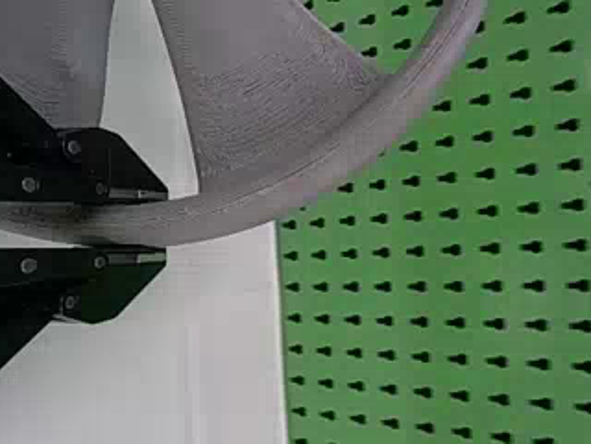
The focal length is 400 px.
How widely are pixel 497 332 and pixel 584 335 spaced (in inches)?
3.87

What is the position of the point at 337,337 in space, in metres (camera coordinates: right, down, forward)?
(0.064, 0.177, 0.606)

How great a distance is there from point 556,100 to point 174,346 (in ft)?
1.788

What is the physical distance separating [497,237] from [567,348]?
159mm

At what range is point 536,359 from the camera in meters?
0.489

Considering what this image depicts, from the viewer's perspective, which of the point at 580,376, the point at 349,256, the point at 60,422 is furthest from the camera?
the point at 349,256

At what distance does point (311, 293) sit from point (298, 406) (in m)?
0.183

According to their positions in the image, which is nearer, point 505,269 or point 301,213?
point 505,269

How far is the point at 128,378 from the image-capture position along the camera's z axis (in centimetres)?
39.4

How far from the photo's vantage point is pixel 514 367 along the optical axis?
1.608 ft

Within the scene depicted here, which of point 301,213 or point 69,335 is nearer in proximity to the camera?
point 69,335

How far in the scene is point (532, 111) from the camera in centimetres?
48.8

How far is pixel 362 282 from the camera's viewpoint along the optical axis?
0.589m

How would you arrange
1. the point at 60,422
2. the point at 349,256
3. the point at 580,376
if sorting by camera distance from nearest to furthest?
the point at 60,422 → the point at 580,376 → the point at 349,256

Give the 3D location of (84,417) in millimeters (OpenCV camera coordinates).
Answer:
(-180, 167, 352)

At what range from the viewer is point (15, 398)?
0.307 m

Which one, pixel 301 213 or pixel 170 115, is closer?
pixel 170 115

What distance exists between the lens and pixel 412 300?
55.4 cm

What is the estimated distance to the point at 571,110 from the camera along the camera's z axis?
465 millimetres

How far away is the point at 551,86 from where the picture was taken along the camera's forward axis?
478 millimetres

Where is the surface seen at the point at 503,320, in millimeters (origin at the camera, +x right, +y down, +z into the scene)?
(283, 135, 519)

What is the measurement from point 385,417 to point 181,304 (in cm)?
33.8

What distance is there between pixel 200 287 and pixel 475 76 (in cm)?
45.4
